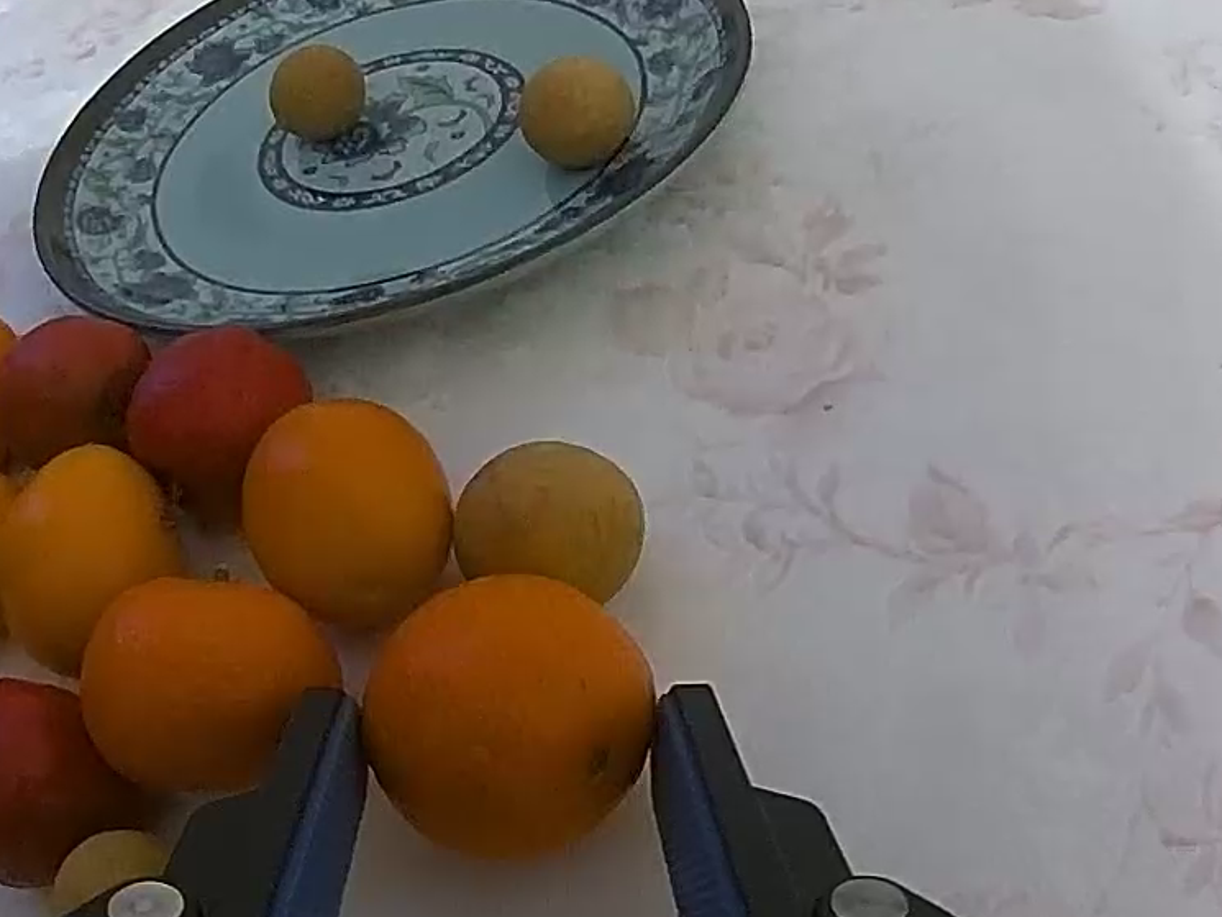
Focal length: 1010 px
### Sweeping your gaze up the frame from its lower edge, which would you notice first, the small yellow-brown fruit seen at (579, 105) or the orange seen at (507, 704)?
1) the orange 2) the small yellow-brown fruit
1

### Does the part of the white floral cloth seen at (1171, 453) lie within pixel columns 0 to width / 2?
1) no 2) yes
1

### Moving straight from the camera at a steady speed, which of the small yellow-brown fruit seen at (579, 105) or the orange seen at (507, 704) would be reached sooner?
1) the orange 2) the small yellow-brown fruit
1

